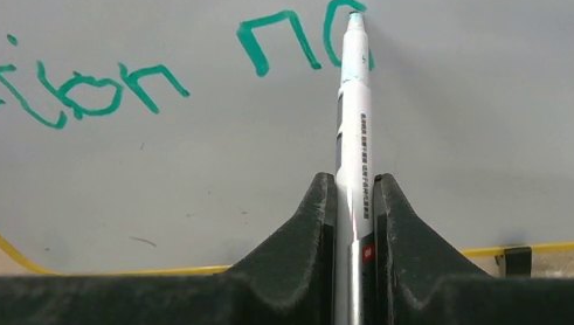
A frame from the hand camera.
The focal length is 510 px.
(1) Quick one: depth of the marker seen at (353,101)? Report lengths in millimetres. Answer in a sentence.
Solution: Seen from the camera, the marker seen at (353,101) lies at a depth of 141 mm.
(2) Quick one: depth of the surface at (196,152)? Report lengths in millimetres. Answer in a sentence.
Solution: Seen from the camera, the surface at (196,152) lies at a depth of 221 mm.
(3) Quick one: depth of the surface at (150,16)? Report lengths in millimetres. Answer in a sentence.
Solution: Seen from the camera, the surface at (150,16) lies at a depth of 174 mm.
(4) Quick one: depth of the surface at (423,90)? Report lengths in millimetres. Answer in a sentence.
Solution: Seen from the camera, the surface at (423,90) lies at a depth of 177 mm.
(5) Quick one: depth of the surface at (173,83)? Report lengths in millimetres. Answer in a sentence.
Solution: Seen from the camera, the surface at (173,83) lies at a depth of 194 mm.
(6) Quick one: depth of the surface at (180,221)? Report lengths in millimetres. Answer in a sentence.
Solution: Seen from the camera, the surface at (180,221) lies at a depth of 260 mm.
